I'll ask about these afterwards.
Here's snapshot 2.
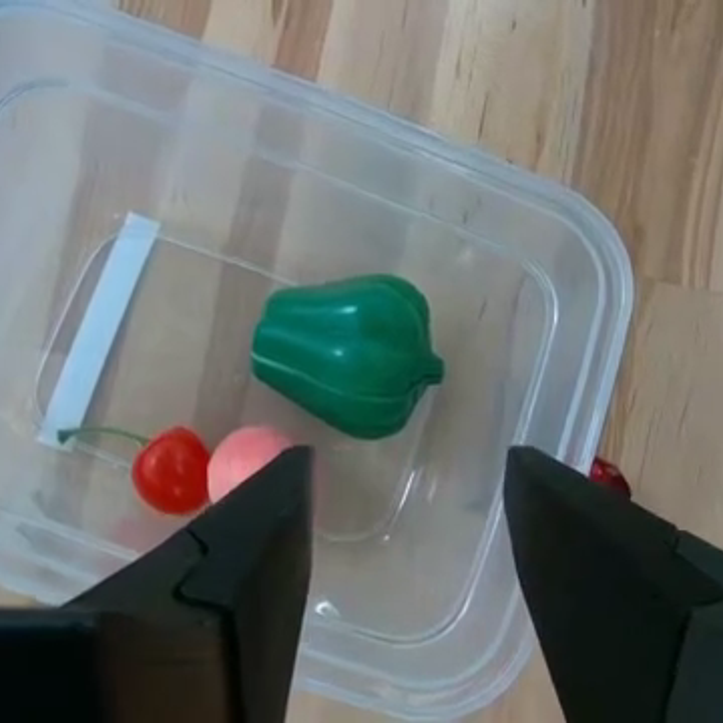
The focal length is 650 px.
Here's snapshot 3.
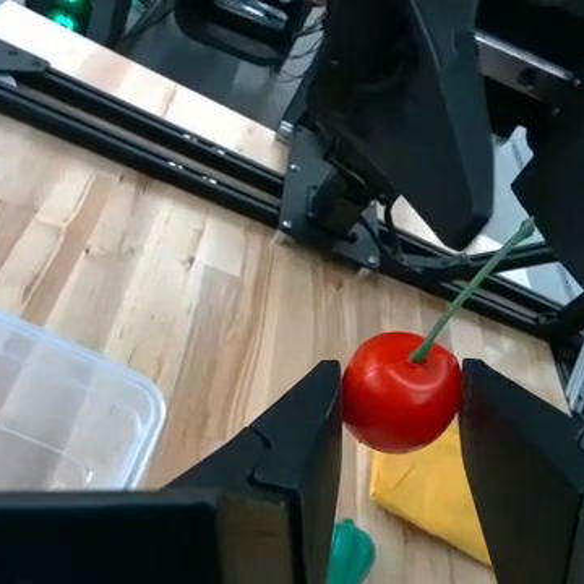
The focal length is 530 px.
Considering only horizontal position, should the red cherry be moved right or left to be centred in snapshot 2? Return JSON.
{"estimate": "right"}
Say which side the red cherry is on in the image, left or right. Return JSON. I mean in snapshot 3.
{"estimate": "right"}
